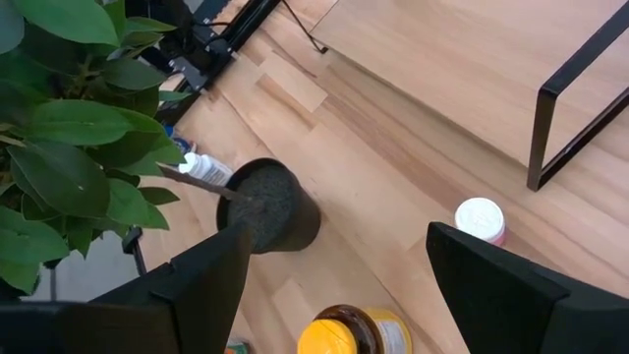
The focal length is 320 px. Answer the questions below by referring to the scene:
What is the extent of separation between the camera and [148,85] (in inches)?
7.41

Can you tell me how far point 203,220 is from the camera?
572 mm

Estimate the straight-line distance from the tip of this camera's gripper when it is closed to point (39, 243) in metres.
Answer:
0.148

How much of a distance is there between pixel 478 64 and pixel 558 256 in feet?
0.714

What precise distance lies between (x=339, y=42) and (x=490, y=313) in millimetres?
479

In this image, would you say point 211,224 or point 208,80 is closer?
point 211,224

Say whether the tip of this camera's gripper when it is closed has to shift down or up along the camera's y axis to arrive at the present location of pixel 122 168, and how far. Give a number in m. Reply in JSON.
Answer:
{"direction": "up", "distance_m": 0.024}

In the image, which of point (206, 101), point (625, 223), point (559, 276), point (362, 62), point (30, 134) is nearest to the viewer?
point (559, 276)

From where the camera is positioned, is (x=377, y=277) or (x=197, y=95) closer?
(x=377, y=277)

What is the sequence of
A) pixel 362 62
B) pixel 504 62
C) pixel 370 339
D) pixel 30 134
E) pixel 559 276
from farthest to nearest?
pixel 362 62, pixel 504 62, pixel 370 339, pixel 30 134, pixel 559 276

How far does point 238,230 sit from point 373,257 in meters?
0.320

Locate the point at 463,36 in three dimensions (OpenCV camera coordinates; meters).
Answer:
(0.183, -0.171, 0.385)

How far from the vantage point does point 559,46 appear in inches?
12.73

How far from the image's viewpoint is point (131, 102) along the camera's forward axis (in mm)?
198

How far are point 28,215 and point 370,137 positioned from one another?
38.4 centimetres

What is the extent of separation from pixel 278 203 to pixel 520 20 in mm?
346

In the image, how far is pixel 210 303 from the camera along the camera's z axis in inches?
2.96

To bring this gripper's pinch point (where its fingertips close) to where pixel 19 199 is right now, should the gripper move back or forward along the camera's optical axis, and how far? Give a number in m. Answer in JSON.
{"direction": "forward", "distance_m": 0.040}

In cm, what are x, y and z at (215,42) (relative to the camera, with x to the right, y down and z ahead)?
(-21.7, -30.3, 71.1)

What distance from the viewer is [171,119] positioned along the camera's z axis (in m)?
0.741

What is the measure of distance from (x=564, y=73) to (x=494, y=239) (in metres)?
0.144

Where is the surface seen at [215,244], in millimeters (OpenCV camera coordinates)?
(-26, 18, 85)

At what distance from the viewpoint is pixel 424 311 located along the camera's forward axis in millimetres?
342

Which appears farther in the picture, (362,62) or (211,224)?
(211,224)

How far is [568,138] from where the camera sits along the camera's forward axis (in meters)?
0.291

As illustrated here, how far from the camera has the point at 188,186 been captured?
633mm

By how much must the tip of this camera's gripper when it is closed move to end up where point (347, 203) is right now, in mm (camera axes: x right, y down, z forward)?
(37, 15, 328)
